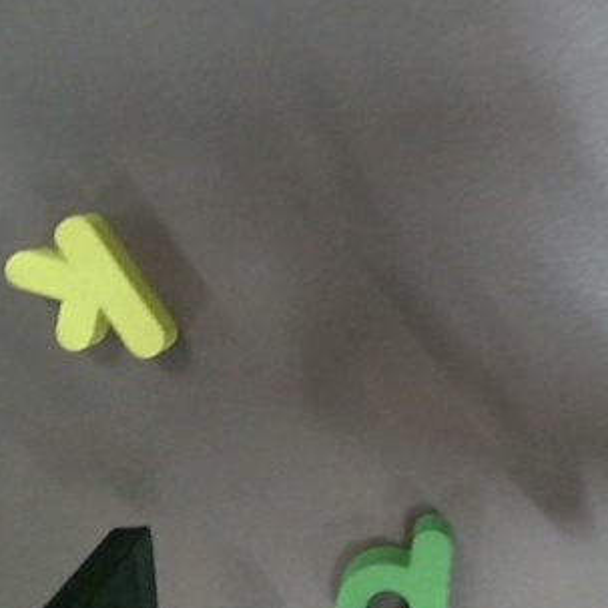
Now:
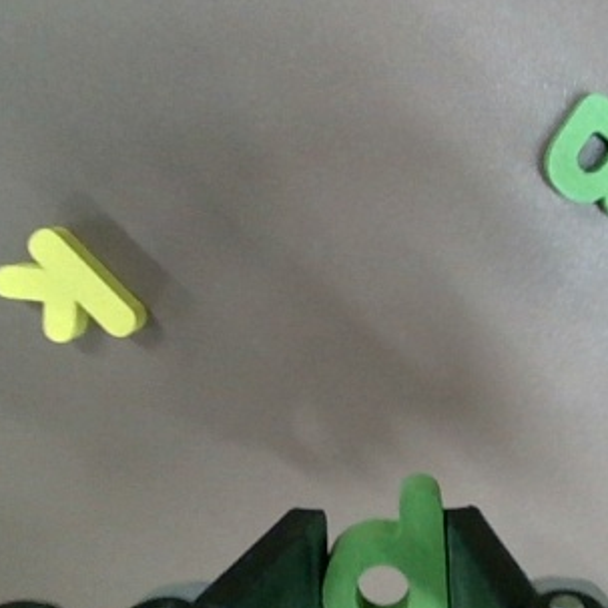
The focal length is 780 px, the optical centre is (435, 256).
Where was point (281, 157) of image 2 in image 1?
[368, 183]
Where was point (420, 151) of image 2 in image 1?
[533, 206]
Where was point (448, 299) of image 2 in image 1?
[531, 383]
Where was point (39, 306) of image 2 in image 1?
[55, 303]
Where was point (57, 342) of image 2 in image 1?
[69, 349]
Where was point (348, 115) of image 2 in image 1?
[456, 148]
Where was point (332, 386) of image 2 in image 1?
[377, 456]
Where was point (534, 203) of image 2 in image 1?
out of view
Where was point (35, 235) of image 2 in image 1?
[65, 222]
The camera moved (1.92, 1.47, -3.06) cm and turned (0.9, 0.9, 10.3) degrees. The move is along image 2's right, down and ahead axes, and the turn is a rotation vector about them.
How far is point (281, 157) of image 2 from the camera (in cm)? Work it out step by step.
In image 1: (368, 183)
Lens distortion: small
Without the rotation = (368, 183) rotated by (-0.9, -0.9, -10.3) degrees = (345, 209)
Parallax in x = 345 - 281 = 64 px
Pixels from centre = 345 - 435 = -90 px
Depth = (focal length * move right - pixels from centre * move ahead) / parallax = (780 * 1.92 - (-90) * (-3.06)) / 64 = (1497.6 - 275.4) / 64 = 1222.2 / 64 = 19.1 cm
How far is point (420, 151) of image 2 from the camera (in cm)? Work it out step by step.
In image 1: (533, 206)
Lens distortion: small
Without the rotation = (533, 206) rotated by (-0.9, -0.9, -10.3) degrees = (511, 203)
Parallax in x = 511 - 420 = 91 px
Pixels from centre = 511 - 435 = 76 px
Depth = (focal length * move right - pixels from centre * move ahead) / parallax = (780 * 1.92 - 76 * (-3.06)) / 91 = (1497.6 - (-232.56)) / 91 = 1730.16 / 91 = 19.0 cm
